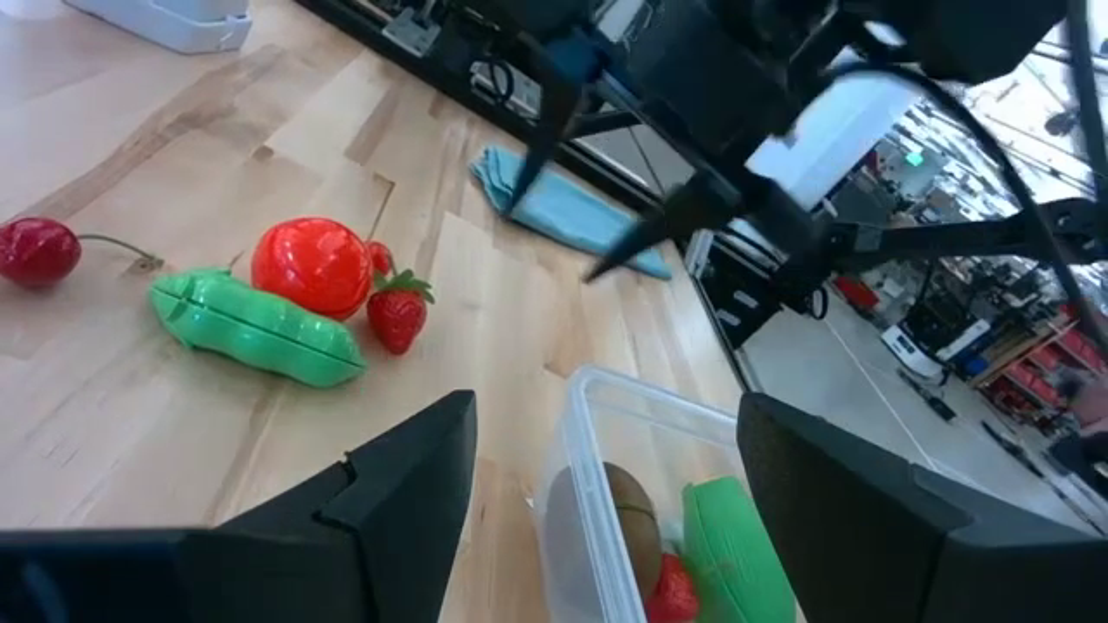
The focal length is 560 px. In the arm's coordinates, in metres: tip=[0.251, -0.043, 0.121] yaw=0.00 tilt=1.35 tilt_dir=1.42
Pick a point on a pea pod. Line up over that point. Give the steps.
Pea pod: at (257, 326)
Where the gripper would land: below the picture
Gap right in the picture: about -0.081 m
Gap up in the picture: about 0.109 m
Picture right, in the arm's axes = (cos(yaw), sin(yaw)) = (cos(0.00), sin(0.00)) = (1.000, 0.000)
Picture up, in the arm's axes = (-sin(yaw), cos(yaw)) = (0.000, 1.000)
Move = gap right * picture right + gap up * picture up = -0.081 * (1.000, 0.000) + 0.109 * (0.000, 1.000) = (-0.081, 0.109) m
New position = tip + move = (0.251, -0.043) + (-0.081, 0.109) = (0.170, 0.066) m
Distance to move = sqrt((-0.081)^2 + 0.109^2) = 0.136 m
Lined up before the move (within 0.02 m)? 0.136 >= 0.02, so no
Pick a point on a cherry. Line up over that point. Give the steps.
Cherry: at (37, 251)
Where the gripper would land: below the picture
Gap right in the picture: about -0.163 m
Gap up in the picture: about 0.109 m
Picture right, in the arm's axes = (cos(yaw), sin(yaw)) = (cos(0.00), sin(0.00)) = (1.000, 0.000)
Picture up, in the arm's axes = (-sin(yaw), cos(yaw)) = (0.000, 1.000)
Move = gap right * picture right + gap up * picture up = -0.163 * (1.000, 0.000) + 0.109 * (0.000, 1.000) = (-0.163, 0.109) m
New position = tip + move = (0.251, -0.043) + (-0.163, 0.109) = (0.088, 0.066) m
Distance to move = sqrt((-0.163)^2 + 0.109^2) = 0.196 m
Lined up before the move (within 0.02 m)? 0.196 >= 0.02, so no
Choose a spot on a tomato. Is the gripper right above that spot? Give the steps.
Tomato: at (312, 265)
Where the gripper would land: below the picture
Gap right in the picture: about -0.076 m
Gap up in the picture: about 0.150 m
Picture right, in the arm's axes = (cos(yaw), sin(yaw)) = (cos(0.00), sin(0.00)) = (1.000, 0.000)
Picture up, in the arm's axes = (-sin(yaw), cos(yaw)) = (0.000, 1.000)
Move = gap right * picture right + gap up * picture up = -0.076 * (1.000, 0.000) + 0.150 * (0.000, 1.000) = (-0.076, 0.150) m
New position = tip + move = (0.251, -0.043) + (-0.076, 0.150) = (0.175, 0.107) m
Distance to move = sqrt((-0.076)^2 + 0.150^2) = 0.168 m
Lined up (within 0.02 m)? 0.168 >= 0.02, so no
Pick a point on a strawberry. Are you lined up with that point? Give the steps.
Strawberry: at (397, 319)
Where the gripper would land: below the picture
Gap right in the picture: about -0.028 m
Gap up in the picture: about 0.167 m
Picture right, in the arm's axes = (cos(yaw), sin(yaw)) = (cos(0.00), sin(0.00)) = (1.000, 0.000)
Picture up, in the arm's axes = (-sin(yaw), cos(yaw)) = (0.000, 1.000)
Move = gap right * picture right + gap up * picture up = -0.028 * (1.000, 0.000) + 0.167 * (0.000, 1.000) = (-0.028, 0.167) m
New position = tip + move = (0.251, -0.043) + (-0.028, 0.167) = (0.223, 0.124) m
Distance to move = sqrt((-0.028)^2 + 0.167^2) = 0.169 m
Lined up (within 0.02 m)? 0.169 >= 0.02, so no
